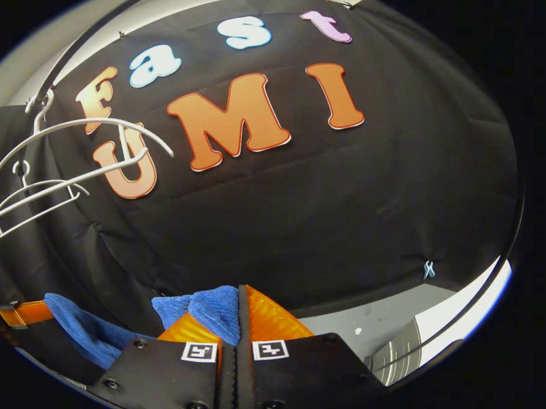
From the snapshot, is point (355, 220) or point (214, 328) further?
point (355, 220)

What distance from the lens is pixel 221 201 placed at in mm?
686

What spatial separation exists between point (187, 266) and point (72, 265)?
0.555 metres

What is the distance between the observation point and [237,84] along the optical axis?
56.0 cm

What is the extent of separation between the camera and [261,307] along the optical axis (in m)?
0.108

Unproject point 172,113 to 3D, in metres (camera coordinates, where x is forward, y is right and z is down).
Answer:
(0.562, -0.336, -0.374)

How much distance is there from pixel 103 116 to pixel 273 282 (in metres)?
1.137

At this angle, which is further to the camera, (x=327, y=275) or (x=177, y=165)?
(x=327, y=275)

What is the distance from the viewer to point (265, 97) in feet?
1.915

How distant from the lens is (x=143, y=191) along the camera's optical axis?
2.076 ft

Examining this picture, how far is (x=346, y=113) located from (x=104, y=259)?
120.4 centimetres

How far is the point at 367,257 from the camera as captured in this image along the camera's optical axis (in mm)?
830

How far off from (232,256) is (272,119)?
0.609 m

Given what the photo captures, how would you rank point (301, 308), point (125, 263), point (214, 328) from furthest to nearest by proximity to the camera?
1. point (301, 308)
2. point (125, 263)
3. point (214, 328)

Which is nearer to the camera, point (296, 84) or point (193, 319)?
point (193, 319)

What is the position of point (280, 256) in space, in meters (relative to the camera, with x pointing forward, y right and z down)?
(0.788, 0.036, 0.239)

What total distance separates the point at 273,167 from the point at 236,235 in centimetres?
32.1

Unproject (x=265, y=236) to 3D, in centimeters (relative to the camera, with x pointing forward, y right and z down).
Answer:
(74.8, -2.8, 13.9)

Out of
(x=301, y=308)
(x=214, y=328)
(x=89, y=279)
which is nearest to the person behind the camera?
(x=214, y=328)

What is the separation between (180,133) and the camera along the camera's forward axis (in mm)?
590

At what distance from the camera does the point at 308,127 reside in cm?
63.2

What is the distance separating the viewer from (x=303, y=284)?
34.11 inches

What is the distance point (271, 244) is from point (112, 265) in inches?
28.79
